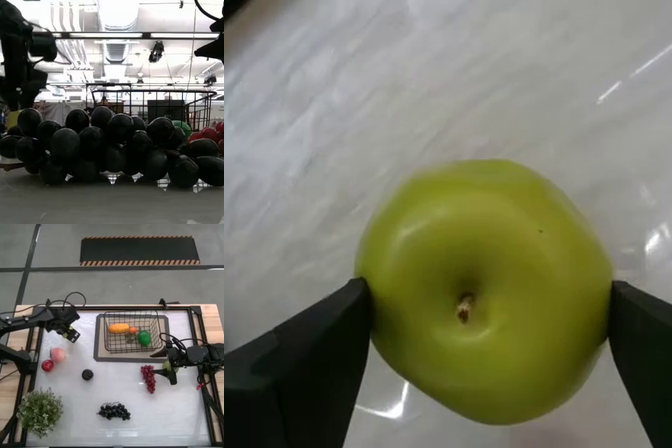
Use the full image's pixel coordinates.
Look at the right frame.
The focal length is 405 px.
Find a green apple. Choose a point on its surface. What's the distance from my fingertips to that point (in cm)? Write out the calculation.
Where the fingertips would meet: at (490, 298), depth: about 11.0 cm
Green apple: at (484, 289), depth: about 10.5 cm
Forward = object depth - fingertip depth = 10.5 - 11.0 = -0.5 cm
Right of the fingertips: about -0.2 cm
Down from the fingertips: about -0.3 cm
Straight-line distance = sqrt(forward^2 + right^2 + down^2) = sqrt((-0.5)^2 + (-0.2)^2 + (-0.3)^2) = 0.6 cm
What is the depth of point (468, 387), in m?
0.106
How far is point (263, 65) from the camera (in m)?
0.218
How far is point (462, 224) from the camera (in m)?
0.104
